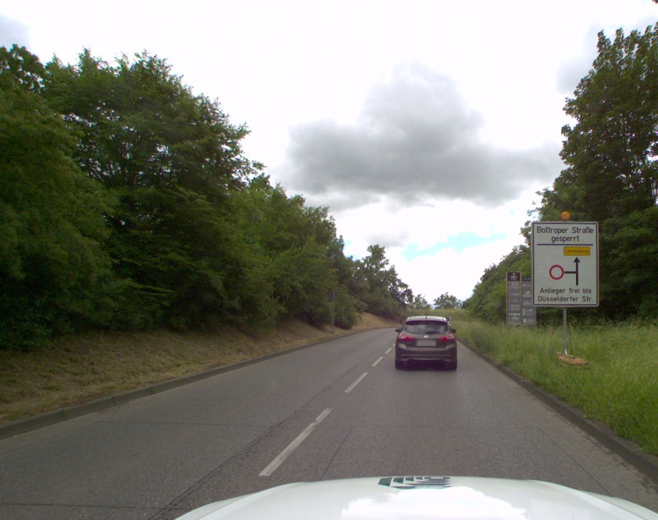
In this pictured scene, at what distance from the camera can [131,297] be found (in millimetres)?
13367

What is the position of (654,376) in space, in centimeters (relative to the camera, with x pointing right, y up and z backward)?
(358, -123, -416)

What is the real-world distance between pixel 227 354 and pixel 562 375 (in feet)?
37.9

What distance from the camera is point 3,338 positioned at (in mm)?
9598

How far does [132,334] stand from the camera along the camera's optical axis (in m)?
13.5

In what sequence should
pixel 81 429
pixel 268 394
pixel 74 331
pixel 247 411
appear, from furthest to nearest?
pixel 74 331 → pixel 268 394 → pixel 247 411 → pixel 81 429

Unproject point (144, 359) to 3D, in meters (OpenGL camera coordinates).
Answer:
(-4.72, -2.64, -12.42)

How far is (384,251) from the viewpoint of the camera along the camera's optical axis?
70138mm

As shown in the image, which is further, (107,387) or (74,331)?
(74,331)

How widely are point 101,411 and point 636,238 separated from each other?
646 inches

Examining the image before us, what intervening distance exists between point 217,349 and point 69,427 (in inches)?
373

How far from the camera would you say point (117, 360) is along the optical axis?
37.8ft

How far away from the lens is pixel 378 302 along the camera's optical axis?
5984 centimetres

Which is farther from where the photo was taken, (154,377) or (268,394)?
(154,377)

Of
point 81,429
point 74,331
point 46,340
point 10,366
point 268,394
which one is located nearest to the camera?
point 81,429

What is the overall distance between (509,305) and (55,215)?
1769cm

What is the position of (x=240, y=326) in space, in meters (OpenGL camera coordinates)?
(-3.78, -2.98, -20.43)

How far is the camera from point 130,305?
43.6ft

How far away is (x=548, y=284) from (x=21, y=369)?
36.0 ft

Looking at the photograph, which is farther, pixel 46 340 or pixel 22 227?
pixel 46 340

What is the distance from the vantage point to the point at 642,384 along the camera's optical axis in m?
4.18

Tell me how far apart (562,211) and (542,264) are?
12919mm

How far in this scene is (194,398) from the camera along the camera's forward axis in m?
8.33
